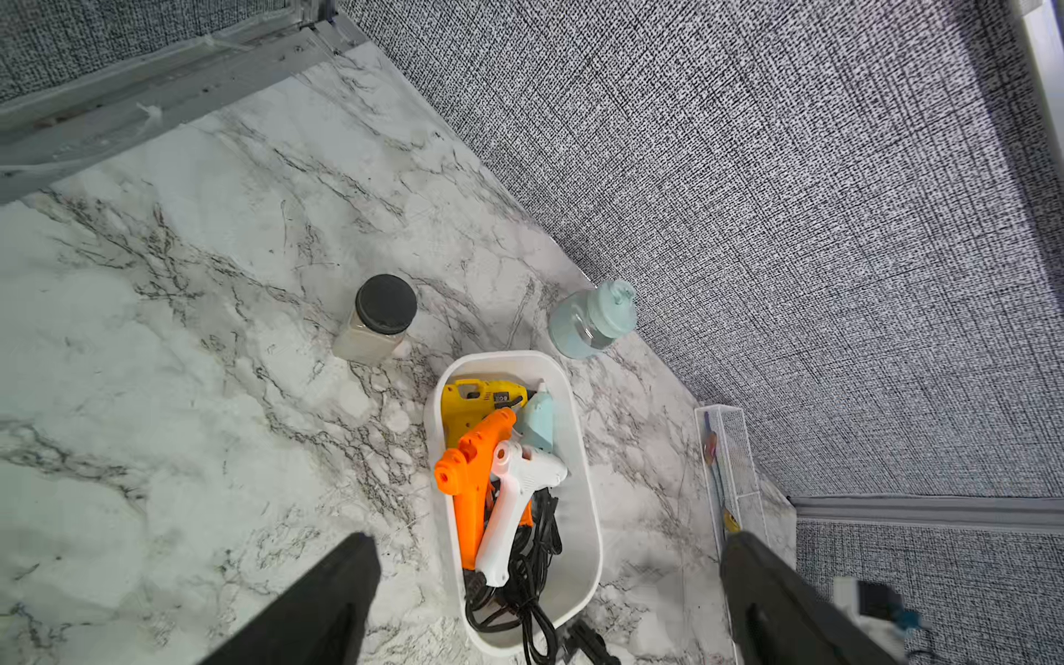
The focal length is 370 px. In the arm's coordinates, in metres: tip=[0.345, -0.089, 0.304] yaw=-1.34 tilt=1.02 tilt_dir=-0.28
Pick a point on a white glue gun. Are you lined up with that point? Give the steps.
White glue gun: at (530, 469)
Going straight down, the gripper lands at: (325, 510)
Offset right in the image ~ 0.147 m
Offset up in the image ~ 0.031 m
Image right, in the arm's axes = (cos(yaw), sin(yaw)) = (cos(-1.34), sin(-1.34)) = (0.229, -0.973)
Image up, in the arm's axes = (-sin(yaw), cos(yaw)) = (0.973, 0.229)
Move = offset right * image right + offset up * image up = 0.147 * (0.229, -0.973) + 0.031 * (0.973, 0.229) = (0.064, -0.136) m
New position = tip + move = (0.345, -0.089) + (0.064, -0.136) = (0.409, -0.225) m
Length of the move = sqrt(0.064**2 + (-0.136)**2) = 0.150 m
Lined up (within 0.02 m)? 0.150 >= 0.02, so no
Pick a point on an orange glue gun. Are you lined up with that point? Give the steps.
Orange glue gun: at (463, 467)
Going straight down, the gripper lands at: (325, 510)
Offset right in the image ~ 0.077 m
Offset up in the image ~ 0.030 m
Image right, in the arm's axes = (cos(yaw), sin(yaw)) = (cos(-1.34), sin(-1.34)) = (0.229, -0.973)
Image up, in the arm's axes = (-sin(yaw), cos(yaw)) = (0.973, 0.229)
Move = offset right * image right + offset up * image up = 0.077 * (0.229, -0.973) + 0.030 * (0.973, 0.229) = (0.047, -0.068) m
New position = tip + move = (0.345, -0.089) + (0.047, -0.068) = (0.392, -0.157) m
Length of the move = sqrt(0.047**2 + (-0.068)**2) = 0.083 m
Lined up (within 0.02 m)? 0.083 >= 0.02, so no
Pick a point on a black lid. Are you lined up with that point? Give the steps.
Black lid: at (385, 301)
Going straight down, the gripper lands at: (325, 510)
Offset right in the image ~ -0.003 m
Offset up in the image ~ 0.140 m
Image right, in the arm's axes = (cos(yaw), sin(yaw)) = (cos(-1.34), sin(-1.34)) = (0.229, -0.973)
Image up, in the arm's axes = (-sin(yaw), cos(yaw)) = (0.973, 0.229)
Move = offset right * image right + offset up * image up = -0.003 * (0.229, -0.973) + 0.140 * (0.973, 0.229) = (0.136, 0.035) m
New position = tip + move = (0.345, -0.089) + (0.136, 0.035) = (0.481, -0.054) m
Length of the move = sqrt(0.136**2 + 0.035**2) = 0.140 m
Lined up (within 0.02 m)? 0.140 >= 0.02, so no
